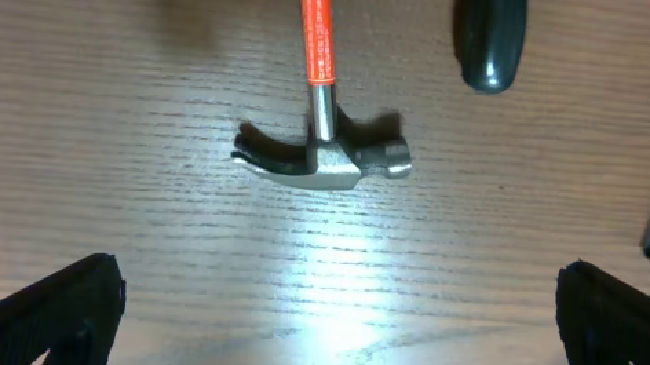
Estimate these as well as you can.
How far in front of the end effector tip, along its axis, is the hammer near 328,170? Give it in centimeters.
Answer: Approximately 7.1 cm
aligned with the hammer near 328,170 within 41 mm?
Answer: Yes
